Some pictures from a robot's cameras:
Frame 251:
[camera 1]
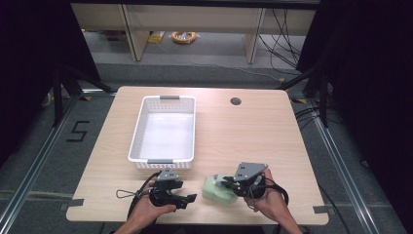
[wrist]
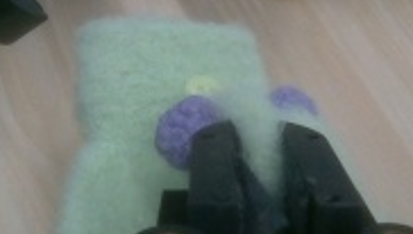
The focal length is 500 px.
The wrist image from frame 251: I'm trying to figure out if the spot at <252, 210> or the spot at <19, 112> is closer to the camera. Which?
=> It's the spot at <252, 210>.
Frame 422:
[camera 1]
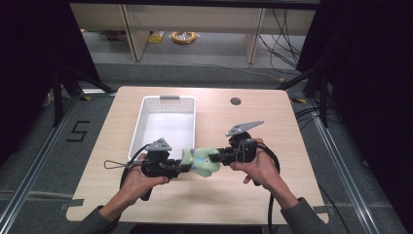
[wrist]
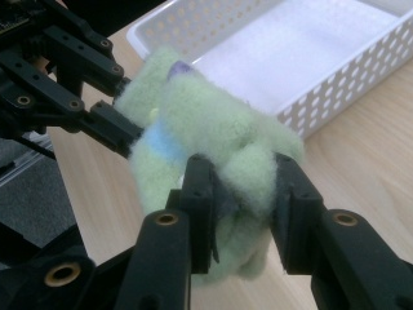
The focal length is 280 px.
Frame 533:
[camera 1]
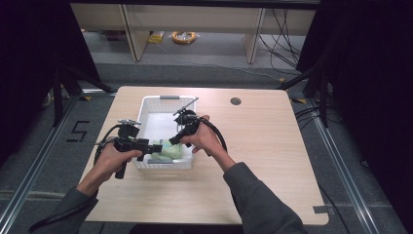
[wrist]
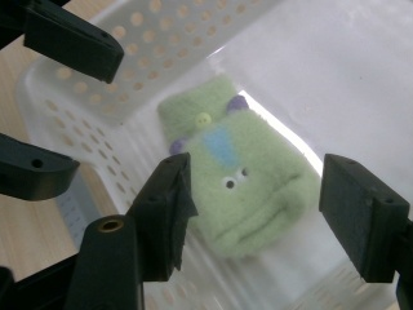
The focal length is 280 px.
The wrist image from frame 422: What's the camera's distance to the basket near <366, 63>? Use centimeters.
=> About 22.8 centimeters from the camera.
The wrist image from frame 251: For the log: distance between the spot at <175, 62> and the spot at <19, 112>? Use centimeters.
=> Approximately 9.4 centimeters.
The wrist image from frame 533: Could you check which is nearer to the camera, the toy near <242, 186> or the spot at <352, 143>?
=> The closer one is the toy near <242, 186>.
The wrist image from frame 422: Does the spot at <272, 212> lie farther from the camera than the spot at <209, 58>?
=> no
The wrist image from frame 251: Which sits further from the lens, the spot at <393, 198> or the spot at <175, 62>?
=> The spot at <393, 198> is the farther one.
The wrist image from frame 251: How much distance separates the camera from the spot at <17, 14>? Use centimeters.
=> It's about 14.9 centimeters away.
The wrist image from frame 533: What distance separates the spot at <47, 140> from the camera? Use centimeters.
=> The spot at <47, 140> sits about 15.8 centimeters away.
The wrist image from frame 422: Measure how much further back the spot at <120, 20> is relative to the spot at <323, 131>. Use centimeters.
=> It's 33.0 centimeters farther away.
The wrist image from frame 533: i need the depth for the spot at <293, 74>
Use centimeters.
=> It's 22.1 centimeters away.
